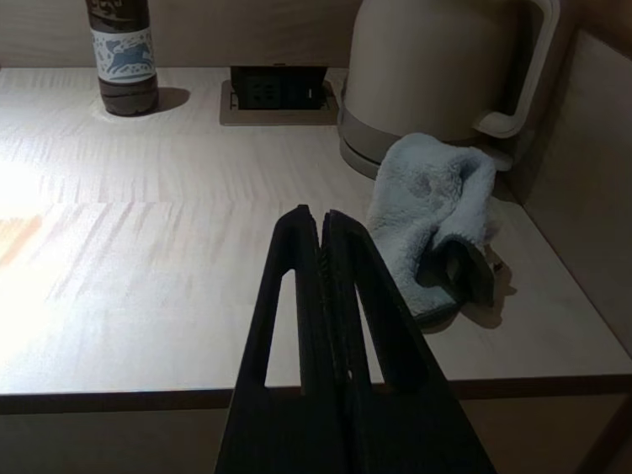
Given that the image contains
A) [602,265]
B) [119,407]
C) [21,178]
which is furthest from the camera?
[21,178]

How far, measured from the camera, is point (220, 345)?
367 millimetres

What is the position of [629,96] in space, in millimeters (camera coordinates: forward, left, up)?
(376, -207, 93)

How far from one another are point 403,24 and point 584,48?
0.141 metres

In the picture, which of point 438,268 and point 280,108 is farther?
point 280,108

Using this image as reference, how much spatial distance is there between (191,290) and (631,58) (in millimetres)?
345

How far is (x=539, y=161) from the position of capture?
487mm

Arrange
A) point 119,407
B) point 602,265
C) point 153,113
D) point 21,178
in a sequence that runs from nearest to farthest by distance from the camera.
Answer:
point 119,407 → point 602,265 → point 21,178 → point 153,113

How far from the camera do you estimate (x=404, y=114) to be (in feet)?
1.642

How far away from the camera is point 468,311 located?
41.1 centimetres

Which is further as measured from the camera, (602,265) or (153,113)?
(153,113)

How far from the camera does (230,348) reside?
36.4cm

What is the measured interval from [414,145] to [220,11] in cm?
43.8

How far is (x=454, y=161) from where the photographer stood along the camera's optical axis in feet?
1.285

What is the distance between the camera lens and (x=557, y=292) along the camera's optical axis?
432 mm

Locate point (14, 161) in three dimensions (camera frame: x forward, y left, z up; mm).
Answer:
(550, 316, 79)

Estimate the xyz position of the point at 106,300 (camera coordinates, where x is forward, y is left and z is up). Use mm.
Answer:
(394, 157, -48)

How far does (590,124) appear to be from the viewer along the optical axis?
1.365 ft

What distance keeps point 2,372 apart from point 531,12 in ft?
1.576

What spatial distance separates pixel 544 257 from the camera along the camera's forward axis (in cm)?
46.7

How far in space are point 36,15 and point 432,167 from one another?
0.609 meters

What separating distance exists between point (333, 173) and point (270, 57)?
0.306m

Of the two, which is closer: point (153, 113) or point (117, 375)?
point (117, 375)
